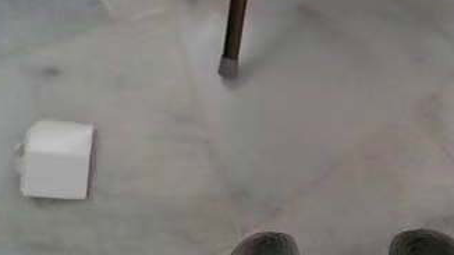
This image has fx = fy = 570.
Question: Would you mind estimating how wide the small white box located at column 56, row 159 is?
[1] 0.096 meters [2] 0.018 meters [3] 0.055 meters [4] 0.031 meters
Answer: 1

